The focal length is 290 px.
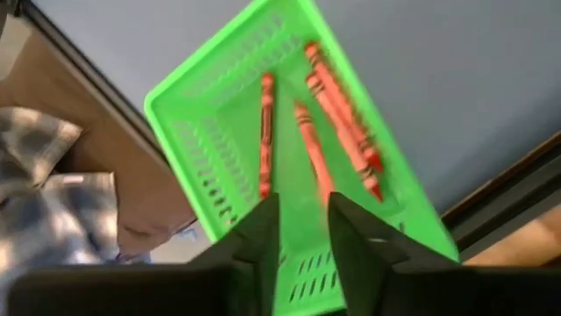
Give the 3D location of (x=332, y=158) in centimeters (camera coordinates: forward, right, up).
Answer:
(19.4, 3.5, -0.1)

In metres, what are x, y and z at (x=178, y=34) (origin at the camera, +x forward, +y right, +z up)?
(0.224, -0.080, 0.096)

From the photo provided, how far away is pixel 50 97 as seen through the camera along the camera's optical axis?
1.008 feet

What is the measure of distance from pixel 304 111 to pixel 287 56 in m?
0.038

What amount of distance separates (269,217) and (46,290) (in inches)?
2.03

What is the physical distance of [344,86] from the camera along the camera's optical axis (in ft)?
0.587

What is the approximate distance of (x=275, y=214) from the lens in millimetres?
83

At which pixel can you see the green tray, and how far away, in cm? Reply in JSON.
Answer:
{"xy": [210, 96], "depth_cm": 19.8}

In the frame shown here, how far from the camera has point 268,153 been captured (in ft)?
0.660

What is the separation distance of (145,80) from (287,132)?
0.454 feet

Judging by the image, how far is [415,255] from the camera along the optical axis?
59mm

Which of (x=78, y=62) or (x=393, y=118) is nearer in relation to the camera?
(x=393, y=118)

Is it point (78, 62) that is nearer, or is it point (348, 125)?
point (348, 125)

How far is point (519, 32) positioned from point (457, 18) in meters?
0.031

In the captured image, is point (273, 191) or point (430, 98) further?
point (273, 191)

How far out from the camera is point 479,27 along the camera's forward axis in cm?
15.3

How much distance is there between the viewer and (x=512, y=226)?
0.496 ft

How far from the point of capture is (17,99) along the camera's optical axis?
0.325 metres
